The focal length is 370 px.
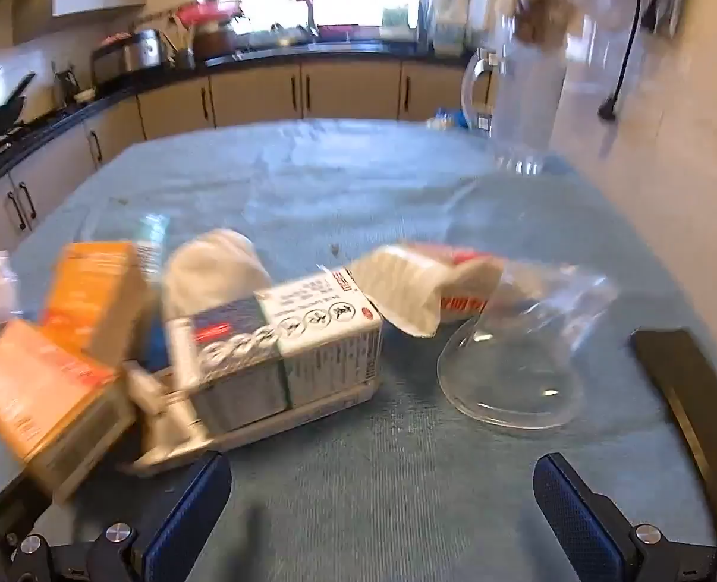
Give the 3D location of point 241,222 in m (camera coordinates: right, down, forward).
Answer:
(-0.096, -0.059, 0.286)

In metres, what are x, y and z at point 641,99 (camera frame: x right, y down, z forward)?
(0.458, -0.352, 0.411)

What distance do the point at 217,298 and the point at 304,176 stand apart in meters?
0.23

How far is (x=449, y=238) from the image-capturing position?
272 millimetres

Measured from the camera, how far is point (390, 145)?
0.44m

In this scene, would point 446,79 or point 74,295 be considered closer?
point 74,295

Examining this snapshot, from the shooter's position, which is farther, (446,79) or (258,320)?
(446,79)

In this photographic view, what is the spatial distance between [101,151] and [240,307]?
4.708ft

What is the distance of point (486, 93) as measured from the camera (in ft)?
4.02

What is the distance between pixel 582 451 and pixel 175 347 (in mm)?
184

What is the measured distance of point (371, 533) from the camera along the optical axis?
0.376ft

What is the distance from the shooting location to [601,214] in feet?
1.12

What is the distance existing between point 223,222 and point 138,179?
207mm

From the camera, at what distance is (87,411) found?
0.10 metres

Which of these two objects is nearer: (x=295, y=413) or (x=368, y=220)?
(x=295, y=413)

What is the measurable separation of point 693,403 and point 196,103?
1.67 meters

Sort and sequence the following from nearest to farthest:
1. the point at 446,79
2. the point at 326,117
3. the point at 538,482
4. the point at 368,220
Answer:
the point at 538,482 < the point at 368,220 < the point at 446,79 < the point at 326,117

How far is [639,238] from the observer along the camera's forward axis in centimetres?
31.2

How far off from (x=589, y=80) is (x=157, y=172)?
796 mm

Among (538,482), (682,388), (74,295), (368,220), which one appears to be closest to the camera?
(538,482)

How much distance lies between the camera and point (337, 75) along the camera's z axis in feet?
4.04

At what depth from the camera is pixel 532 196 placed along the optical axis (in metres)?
0.35

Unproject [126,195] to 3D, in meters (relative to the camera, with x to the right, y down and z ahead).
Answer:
(-0.266, -0.121, 0.351)
